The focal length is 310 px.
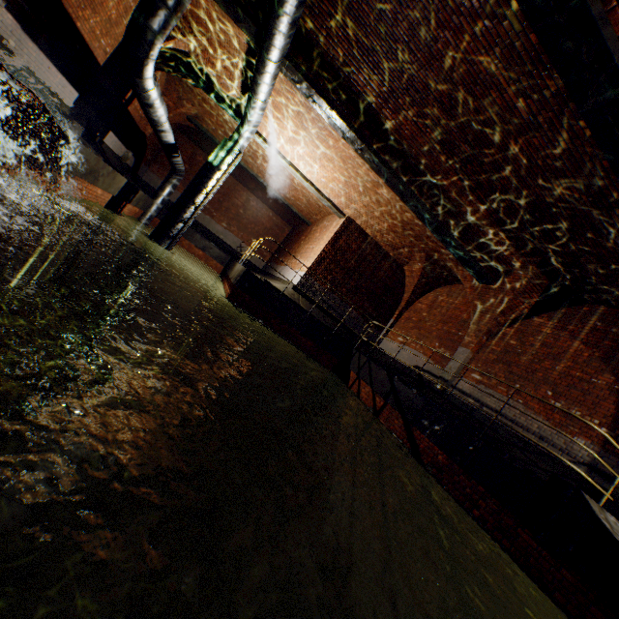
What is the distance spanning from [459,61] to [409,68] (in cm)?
104

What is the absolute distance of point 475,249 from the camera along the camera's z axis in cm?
918

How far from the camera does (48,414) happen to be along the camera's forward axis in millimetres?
6812

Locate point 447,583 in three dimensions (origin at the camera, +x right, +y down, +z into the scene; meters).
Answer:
(2.37, 4.72, 5.32)

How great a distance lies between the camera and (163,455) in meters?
8.04

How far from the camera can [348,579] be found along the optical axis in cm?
672

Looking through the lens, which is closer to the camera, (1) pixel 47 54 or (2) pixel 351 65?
(2) pixel 351 65

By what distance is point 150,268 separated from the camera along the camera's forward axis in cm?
1123

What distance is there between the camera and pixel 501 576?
4.84m

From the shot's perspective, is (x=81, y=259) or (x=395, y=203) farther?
(x=81, y=259)

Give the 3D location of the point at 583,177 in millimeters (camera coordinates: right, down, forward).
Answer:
(4623, -2226, 5219)

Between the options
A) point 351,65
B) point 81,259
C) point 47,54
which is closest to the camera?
point 351,65

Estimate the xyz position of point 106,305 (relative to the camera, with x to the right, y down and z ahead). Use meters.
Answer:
(-7.38, -0.16, 11.27)

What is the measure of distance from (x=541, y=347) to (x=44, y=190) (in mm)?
12677

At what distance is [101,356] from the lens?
995 centimetres

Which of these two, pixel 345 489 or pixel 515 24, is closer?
pixel 515 24

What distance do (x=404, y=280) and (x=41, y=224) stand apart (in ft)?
43.2

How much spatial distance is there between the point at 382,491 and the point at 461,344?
5.76 m

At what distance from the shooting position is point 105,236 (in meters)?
12.5

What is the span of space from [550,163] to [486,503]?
20.2ft

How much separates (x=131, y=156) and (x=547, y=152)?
16907 mm

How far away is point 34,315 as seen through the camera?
8859 millimetres

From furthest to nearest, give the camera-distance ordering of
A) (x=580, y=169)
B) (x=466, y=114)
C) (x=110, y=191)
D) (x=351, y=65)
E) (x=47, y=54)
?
1. (x=110, y=191)
2. (x=47, y=54)
3. (x=351, y=65)
4. (x=466, y=114)
5. (x=580, y=169)
